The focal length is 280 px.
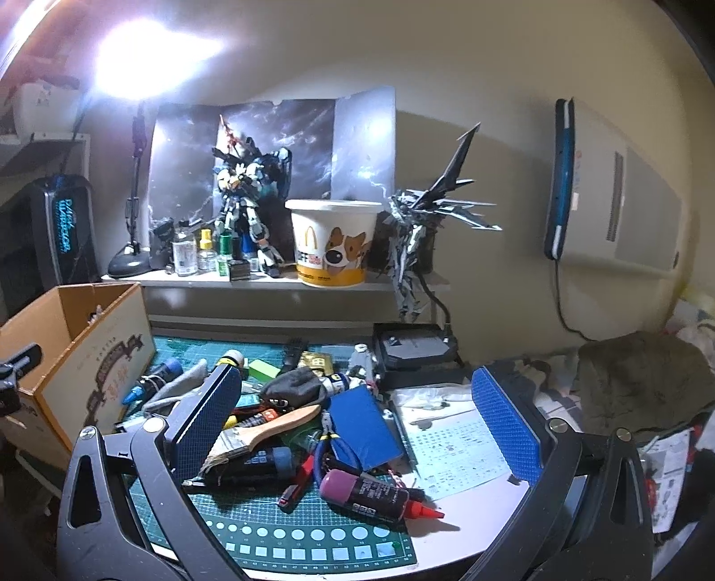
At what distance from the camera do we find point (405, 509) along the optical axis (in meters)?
0.208

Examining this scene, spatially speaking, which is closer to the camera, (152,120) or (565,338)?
(152,120)

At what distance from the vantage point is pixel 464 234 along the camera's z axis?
0.672 meters

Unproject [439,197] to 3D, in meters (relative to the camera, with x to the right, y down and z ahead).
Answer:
(0.134, -0.144, 0.408)

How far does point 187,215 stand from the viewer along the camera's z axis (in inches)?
20.86

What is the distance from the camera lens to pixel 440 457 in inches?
11.95

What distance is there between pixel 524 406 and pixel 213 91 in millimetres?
782

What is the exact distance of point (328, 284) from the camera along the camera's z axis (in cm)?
47.0

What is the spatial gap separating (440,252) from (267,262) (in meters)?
0.426

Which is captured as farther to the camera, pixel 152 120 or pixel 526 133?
pixel 526 133

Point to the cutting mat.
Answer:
(250, 518)

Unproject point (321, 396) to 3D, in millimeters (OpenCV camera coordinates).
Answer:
(-44, 144, 346)

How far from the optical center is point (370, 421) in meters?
0.323

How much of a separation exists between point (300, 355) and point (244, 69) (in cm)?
68.4

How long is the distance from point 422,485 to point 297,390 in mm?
202

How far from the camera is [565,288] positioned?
0.768 metres

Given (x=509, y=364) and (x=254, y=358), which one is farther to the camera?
(x=509, y=364)

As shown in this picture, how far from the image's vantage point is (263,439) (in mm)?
282
